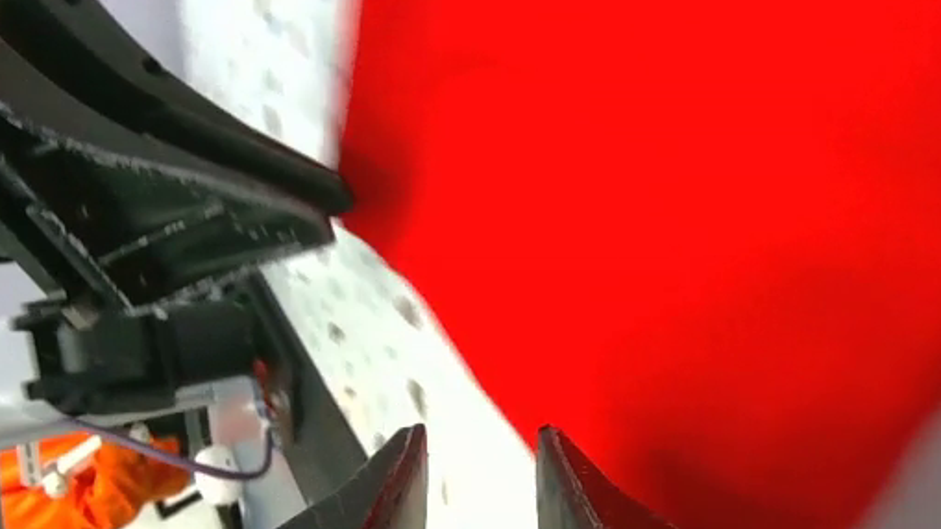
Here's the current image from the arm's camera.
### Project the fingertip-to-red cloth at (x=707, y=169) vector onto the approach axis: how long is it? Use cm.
4.1 centimeters.

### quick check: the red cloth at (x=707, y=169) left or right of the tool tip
For the red cloth at (x=707, y=169), it's right.

